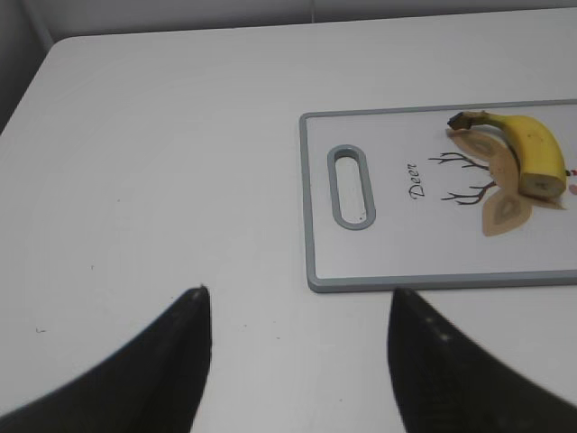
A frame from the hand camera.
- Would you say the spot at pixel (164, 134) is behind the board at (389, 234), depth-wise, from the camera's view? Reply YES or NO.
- YES
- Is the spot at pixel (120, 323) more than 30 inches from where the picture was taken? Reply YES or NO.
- NO
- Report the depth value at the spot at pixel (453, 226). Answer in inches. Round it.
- approx. 16 inches
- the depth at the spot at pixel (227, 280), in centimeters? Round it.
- approx. 38 centimeters
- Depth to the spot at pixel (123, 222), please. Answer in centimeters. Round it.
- approx. 43 centimeters
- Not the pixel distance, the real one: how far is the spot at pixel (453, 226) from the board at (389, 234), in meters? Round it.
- approx. 0.06 meters
